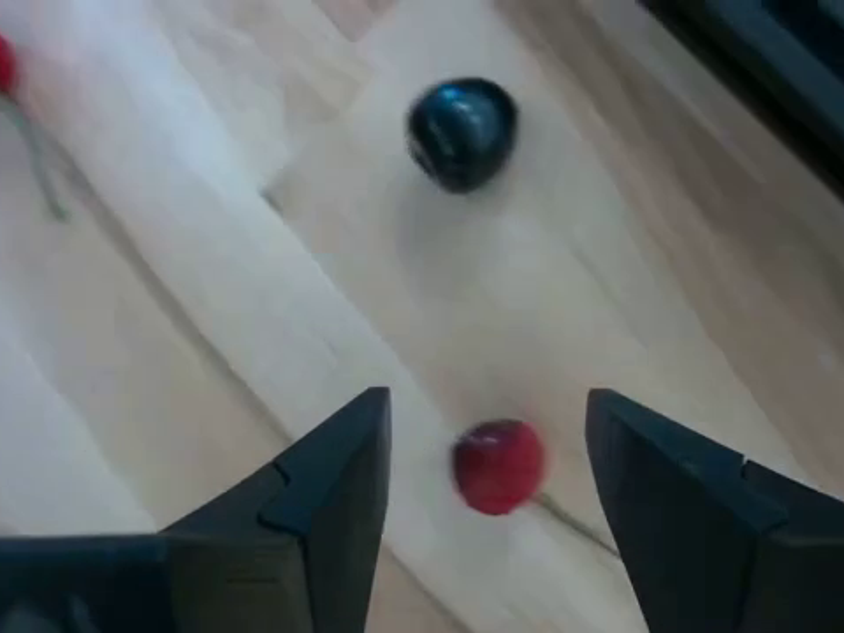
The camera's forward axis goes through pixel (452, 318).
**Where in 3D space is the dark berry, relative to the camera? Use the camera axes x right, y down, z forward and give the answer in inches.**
(0.1, -1.5, 4.7)

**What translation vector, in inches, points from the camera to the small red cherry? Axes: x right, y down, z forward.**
(0.4, 1.3, 5.0)

